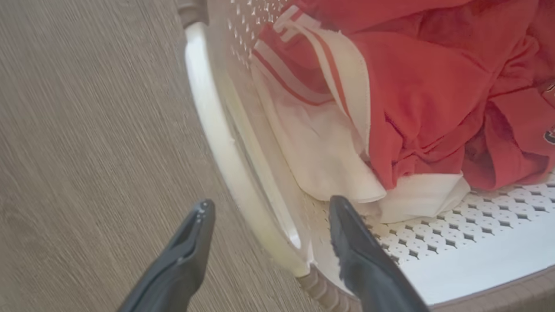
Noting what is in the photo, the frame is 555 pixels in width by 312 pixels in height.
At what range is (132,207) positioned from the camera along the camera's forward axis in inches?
11.38

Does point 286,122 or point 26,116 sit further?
point 26,116

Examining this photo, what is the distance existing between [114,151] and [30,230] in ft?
0.421

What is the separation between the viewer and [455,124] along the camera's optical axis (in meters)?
0.199

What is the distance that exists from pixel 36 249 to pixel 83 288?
0.063 metres

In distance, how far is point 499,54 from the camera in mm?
204

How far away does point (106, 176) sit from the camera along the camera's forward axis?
285mm

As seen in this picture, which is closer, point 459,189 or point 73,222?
point 459,189

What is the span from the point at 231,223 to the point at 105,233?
13.0 cm

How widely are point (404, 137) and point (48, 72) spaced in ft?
1.067

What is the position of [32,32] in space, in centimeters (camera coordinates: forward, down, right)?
(27.7, -12.0, -23.8)

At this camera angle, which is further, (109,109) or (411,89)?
(109,109)

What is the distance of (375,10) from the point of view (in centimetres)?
19.7

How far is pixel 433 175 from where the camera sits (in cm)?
21.2

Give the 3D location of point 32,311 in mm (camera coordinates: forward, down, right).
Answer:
(306, 174, -274)

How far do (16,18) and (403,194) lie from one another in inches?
15.37

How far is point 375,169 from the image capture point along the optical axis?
0.197 m

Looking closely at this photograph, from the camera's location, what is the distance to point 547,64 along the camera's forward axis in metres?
0.225

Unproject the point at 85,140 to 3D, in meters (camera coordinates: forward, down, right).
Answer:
(0.280, -0.015, -0.187)

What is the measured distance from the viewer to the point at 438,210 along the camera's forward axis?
21.0 cm

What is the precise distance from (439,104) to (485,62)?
0.049m
